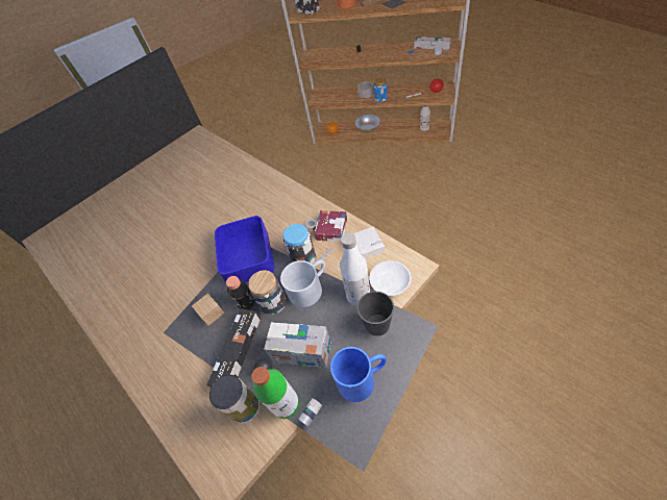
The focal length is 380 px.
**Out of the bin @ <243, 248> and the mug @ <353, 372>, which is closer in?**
the mug

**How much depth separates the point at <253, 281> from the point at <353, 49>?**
about 49.4 inches

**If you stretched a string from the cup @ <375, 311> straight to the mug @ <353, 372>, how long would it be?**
about 5.9 inches

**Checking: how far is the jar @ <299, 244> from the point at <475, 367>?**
about 39.1 inches

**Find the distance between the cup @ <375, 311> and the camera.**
about 35.8 inches

